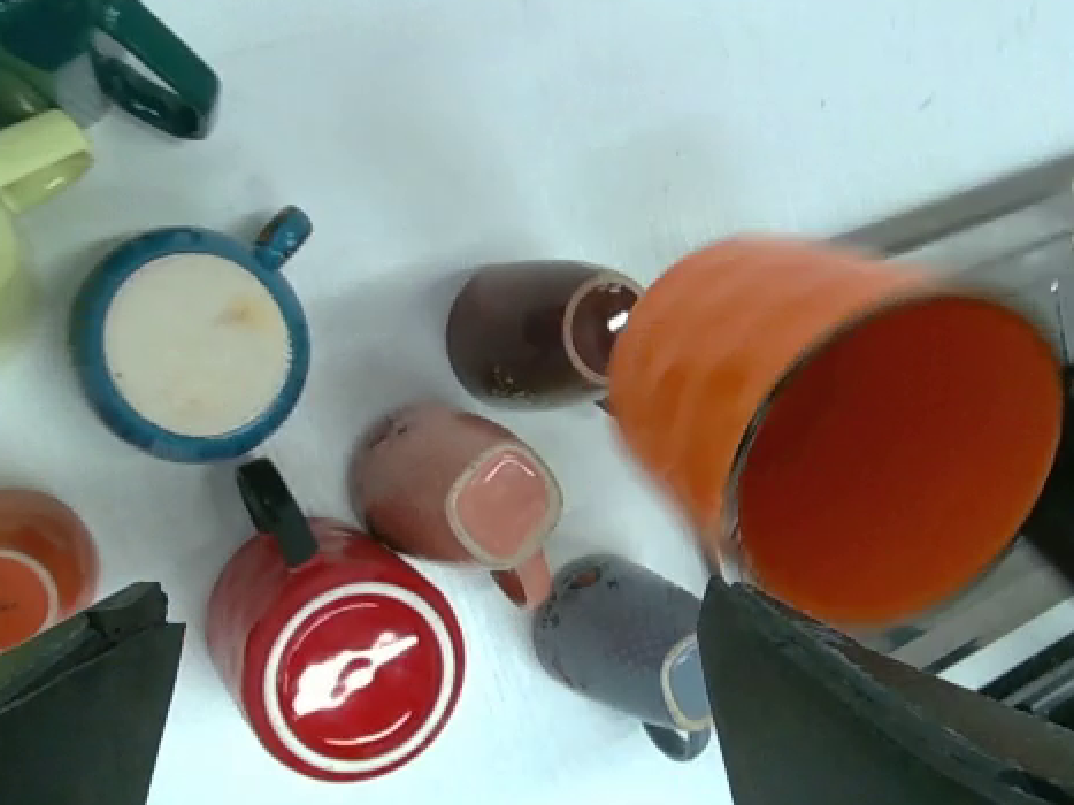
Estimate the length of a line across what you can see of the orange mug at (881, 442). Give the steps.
Real size ≈ 11.2 cm
Endpoints: (630, 317), (1025, 515)
Size in pixels = √((1025 - 630)² + (515 - 317)²) = 442 px
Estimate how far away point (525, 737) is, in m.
0.442
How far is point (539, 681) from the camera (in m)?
0.442
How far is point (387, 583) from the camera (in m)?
0.317
